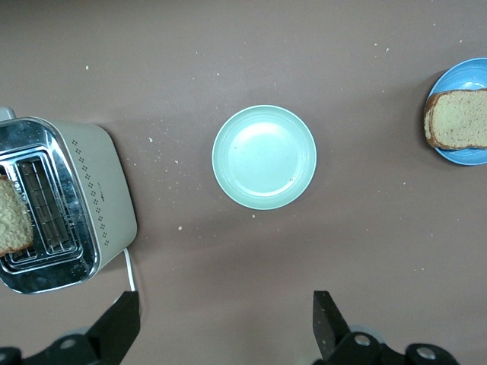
Input: If I add a logo on one half, which half keeps it off the toaster, left or right?
Output: right
Input: To move the toaster toward the frame edge it is already nearest, should the wrist yaw left or right?
Output: right
